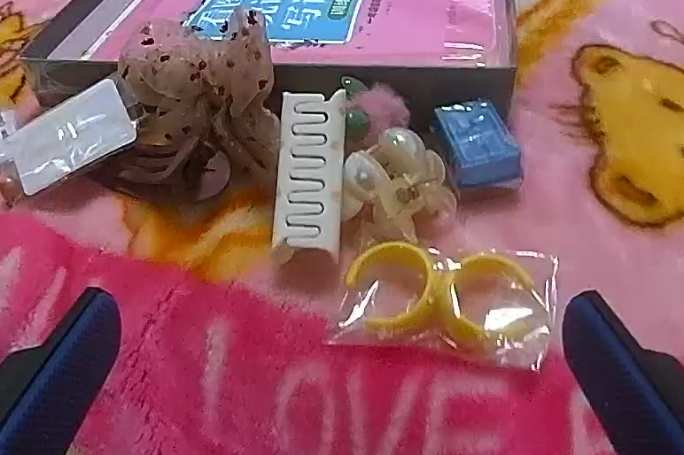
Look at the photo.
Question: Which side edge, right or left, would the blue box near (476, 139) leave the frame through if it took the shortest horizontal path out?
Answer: right

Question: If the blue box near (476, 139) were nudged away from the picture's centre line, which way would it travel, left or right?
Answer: right

